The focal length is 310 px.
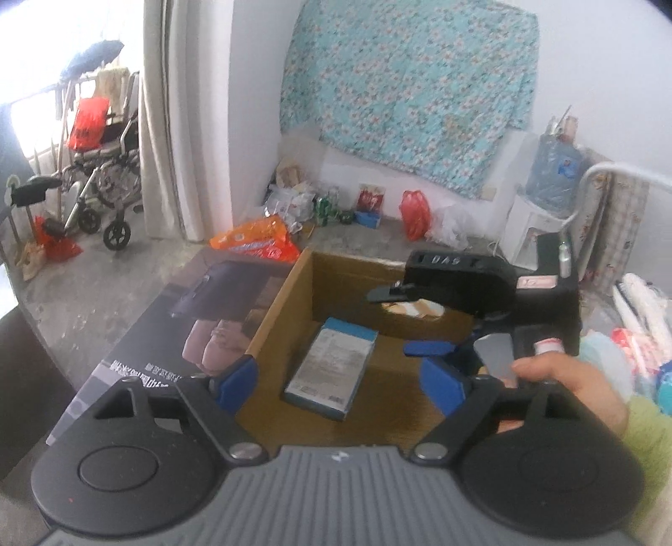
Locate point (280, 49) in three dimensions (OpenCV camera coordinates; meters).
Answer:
(-0.330, -1.287, 1.359)

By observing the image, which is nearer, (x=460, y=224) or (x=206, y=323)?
(x=206, y=323)

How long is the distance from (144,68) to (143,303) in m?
1.021

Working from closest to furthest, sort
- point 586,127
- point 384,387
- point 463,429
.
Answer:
1. point 463,429
2. point 384,387
3. point 586,127

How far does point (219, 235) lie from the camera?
141.7 cm

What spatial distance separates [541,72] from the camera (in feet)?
3.821

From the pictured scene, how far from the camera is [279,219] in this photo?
5.055 ft

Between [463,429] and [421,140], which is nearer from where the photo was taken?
[463,429]

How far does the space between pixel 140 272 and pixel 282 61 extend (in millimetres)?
1340

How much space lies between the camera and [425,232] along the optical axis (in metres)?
1.692

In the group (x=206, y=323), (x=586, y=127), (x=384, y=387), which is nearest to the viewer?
(x=384, y=387)

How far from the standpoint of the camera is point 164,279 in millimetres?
1214

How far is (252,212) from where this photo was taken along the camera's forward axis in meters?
1.573

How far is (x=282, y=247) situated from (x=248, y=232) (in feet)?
0.588

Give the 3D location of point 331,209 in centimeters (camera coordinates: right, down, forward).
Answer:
(-5.2, -42.5, 177.3)

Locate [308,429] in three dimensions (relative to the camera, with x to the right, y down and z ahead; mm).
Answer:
(-35, 157, 315)

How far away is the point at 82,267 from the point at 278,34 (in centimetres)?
160.7

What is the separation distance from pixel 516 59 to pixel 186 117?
169.4 cm

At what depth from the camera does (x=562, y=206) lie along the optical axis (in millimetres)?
1344

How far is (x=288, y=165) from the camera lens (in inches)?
68.42

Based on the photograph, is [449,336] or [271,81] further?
[271,81]

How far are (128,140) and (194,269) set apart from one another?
1230mm

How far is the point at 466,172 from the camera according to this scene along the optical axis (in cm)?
158.5
